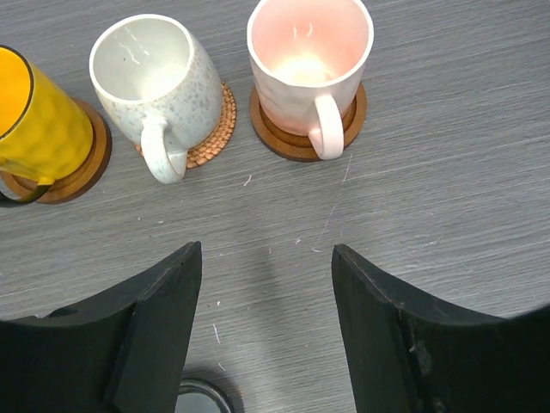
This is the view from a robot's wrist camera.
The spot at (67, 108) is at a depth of 28cm.
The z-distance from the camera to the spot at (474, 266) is 28cm.
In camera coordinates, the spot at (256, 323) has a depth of 28cm.
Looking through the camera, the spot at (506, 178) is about 30cm away.
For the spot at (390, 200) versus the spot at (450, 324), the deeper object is the spot at (390, 200).
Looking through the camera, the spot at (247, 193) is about 31cm away.
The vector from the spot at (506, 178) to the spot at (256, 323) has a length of 25cm.
